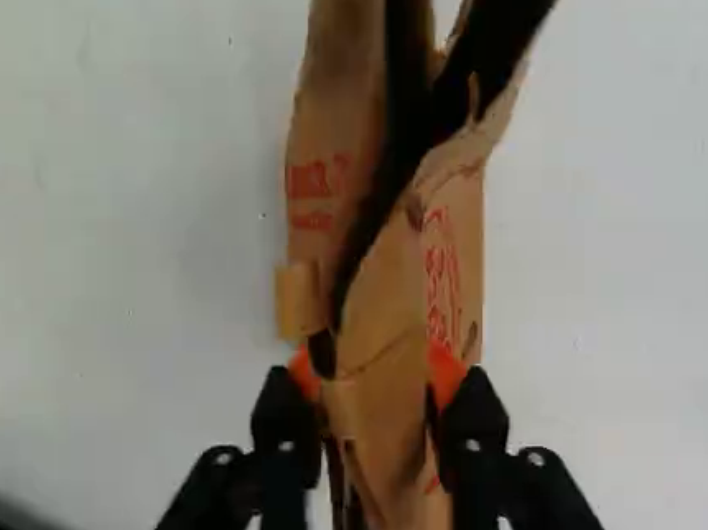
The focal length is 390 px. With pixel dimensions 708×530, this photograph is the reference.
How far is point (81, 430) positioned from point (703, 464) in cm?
77.2

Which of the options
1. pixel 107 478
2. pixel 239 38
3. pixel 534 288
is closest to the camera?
pixel 239 38

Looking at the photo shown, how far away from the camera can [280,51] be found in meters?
0.361

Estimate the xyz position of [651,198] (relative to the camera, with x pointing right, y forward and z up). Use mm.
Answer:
(305, 389, 69)

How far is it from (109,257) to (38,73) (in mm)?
171

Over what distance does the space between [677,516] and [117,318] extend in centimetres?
74.9

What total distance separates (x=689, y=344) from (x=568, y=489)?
460 mm

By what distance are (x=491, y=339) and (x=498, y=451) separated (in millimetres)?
321

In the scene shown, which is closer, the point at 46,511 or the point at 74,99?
the point at 74,99

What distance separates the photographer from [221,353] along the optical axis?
0.430 m

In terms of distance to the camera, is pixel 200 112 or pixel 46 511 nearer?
pixel 200 112

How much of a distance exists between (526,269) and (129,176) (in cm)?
40.5

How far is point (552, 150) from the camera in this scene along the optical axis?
0.379 m

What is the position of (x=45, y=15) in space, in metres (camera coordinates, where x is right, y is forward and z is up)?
(-0.265, 0.356, 0.214)

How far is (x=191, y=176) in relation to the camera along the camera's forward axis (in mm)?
387

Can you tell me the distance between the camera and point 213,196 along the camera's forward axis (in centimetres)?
39.1

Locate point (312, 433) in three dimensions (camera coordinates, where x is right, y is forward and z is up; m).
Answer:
(-0.014, 0.132, -0.058)

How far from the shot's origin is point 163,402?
44.5cm

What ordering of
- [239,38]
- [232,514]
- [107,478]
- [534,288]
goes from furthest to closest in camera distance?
1. [107,478]
2. [534,288]
3. [239,38]
4. [232,514]

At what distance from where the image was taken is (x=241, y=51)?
0.362 metres

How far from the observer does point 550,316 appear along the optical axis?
1.378 feet

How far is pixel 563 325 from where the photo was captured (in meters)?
0.422

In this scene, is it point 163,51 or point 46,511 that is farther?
point 46,511
